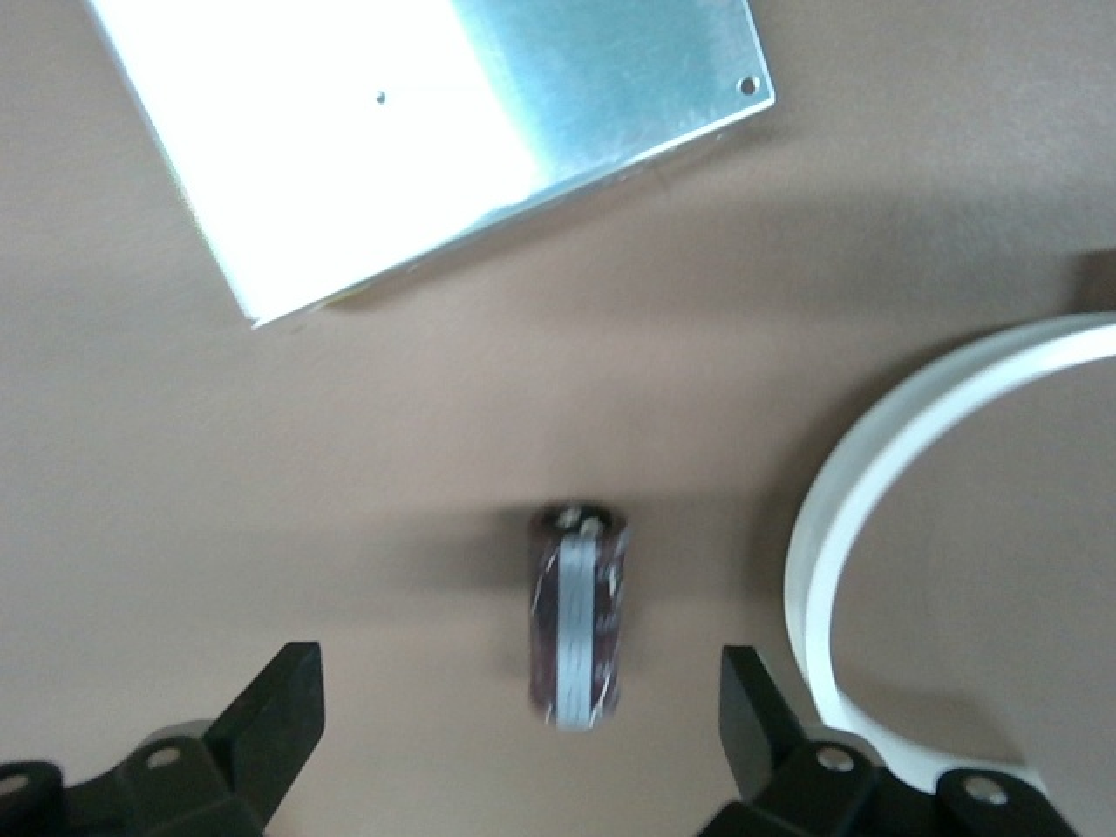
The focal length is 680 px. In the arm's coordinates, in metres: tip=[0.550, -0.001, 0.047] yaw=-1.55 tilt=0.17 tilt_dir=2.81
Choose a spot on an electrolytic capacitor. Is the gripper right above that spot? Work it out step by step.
Electrolytic capacitor: at (576, 612)
Spot straight below the gripper: (533, 616)
Offset right in the image ~ 0.012 m
Offset up in the image ~ 0.003 m
Image right, in the arm's axes = (cos(yaw), sin(yaw)) = (cos(-1.55), sin(-1.55)) = (0.021, -1.000)
Image up, in the arm's axes = (-sin(yaw), cos(yaw)) = (1.000, 0.021)
Move = offset right * image right + offset up * image up = 0.012 * (0.021, -1.000) + 0.003 * (1.000, 0.021) = (0.003, -0.012) m
New position = tip + move = (0.550, -0.001) + (0.003, -0.012) = (0.553, -0.013) m
Distance to move = sqrt(0.003**2 + (-0.012)**2) = 0.012 m
Lined up (within 0.02 m)? 0.012 < 0.02, so yes
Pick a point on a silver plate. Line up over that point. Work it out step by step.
Silver plate: at (435, 124)
Spot straight below the gripper: (533, 616)
Offset right in the image ~ -0.016 m
Offset up in the image ~ 0.129 m
Image right, in the arm's axes = (cos(yaw), sin(yaw)) = (cos(-1.55), sin(-1.55)) = (0.021, -1.000)
Image up, in the arm's axes = (-sin(yaw), cos(yaw)) = (1.000, 0.021)
Move = offset right * image right + offset up * image up = -0.016 * (0.021, -1.000) + 0.129 * (1.000, 0.021) = (0.129, 0.019) m
New position = tip + move = (0.550, -0.001) + (0.129, 0.019) = (0.679, 0.018) m
Distance to move = sqrt(0.129**2 + 0.019**2) = 0.130 m
Already lined up (within 0.02 m)? 0.130 >= 0.02, so no
